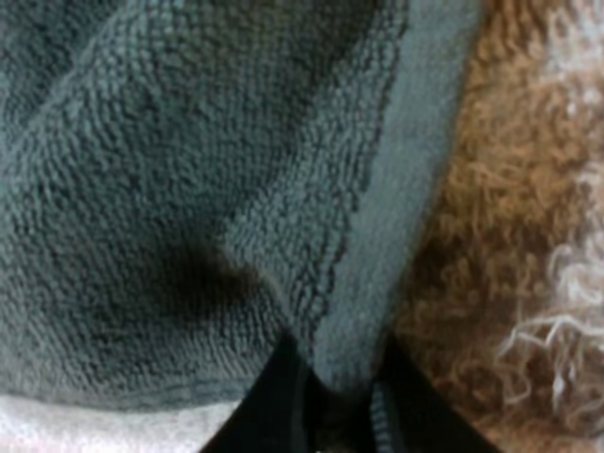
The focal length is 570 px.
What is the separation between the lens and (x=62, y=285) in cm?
15.6

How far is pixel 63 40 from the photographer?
0.468ft
